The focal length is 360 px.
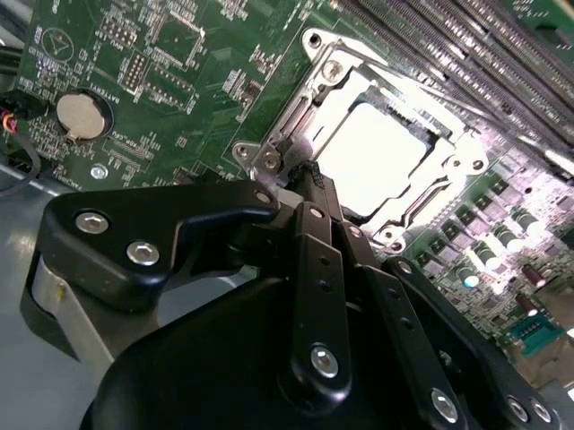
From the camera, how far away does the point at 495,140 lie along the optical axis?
6.33 inches

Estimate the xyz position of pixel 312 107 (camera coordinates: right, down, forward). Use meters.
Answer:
(0.011, -0.044, 0.148)

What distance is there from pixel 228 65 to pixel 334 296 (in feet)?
0.354

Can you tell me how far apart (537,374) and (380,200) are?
14.9 cm

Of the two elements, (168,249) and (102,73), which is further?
(102,73)

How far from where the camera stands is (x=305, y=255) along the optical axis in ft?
0.307

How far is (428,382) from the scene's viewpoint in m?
0.071

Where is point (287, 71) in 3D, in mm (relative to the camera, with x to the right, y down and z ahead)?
(1, -59, 147)

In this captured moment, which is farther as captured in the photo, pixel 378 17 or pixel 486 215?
pixel 486 215

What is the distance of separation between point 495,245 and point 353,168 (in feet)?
0.312

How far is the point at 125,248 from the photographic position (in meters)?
0.073

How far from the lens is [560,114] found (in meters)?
0.153

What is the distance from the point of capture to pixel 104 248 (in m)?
0.071

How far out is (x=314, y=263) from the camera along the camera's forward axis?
9.2cm

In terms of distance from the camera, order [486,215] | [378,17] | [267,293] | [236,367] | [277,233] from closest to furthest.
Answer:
[236,367] < [267,293] < [277,233] < [378,17] < [486,215]

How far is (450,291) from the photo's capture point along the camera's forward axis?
0.677 feet

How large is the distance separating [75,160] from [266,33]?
0.107m

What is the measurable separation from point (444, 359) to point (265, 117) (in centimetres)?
11.4

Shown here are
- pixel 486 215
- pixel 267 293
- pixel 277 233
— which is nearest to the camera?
pixel 267 293

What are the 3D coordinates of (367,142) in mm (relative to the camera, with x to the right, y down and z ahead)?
(35, -30, 154)

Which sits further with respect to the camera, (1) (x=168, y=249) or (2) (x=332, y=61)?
(2) (x=332, y=61)

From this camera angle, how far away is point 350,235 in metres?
0.123

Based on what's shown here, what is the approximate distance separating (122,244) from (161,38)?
10.3 cm
